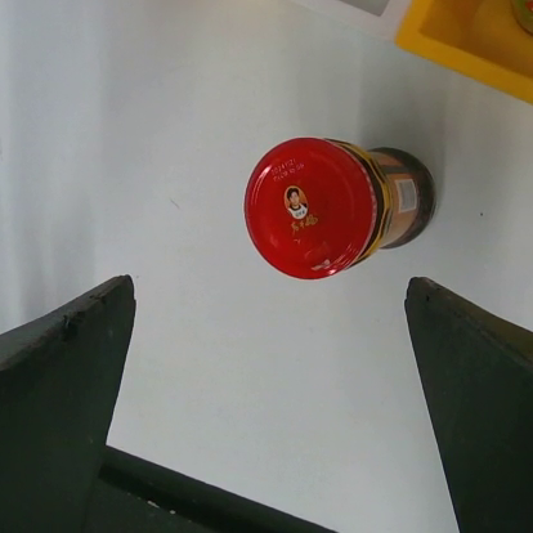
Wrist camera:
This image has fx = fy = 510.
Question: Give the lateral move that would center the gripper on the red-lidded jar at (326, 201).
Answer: Probably 2.5 centimeters right.

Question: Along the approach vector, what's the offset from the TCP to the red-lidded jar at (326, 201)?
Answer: Approx. 7.0 centimeters.

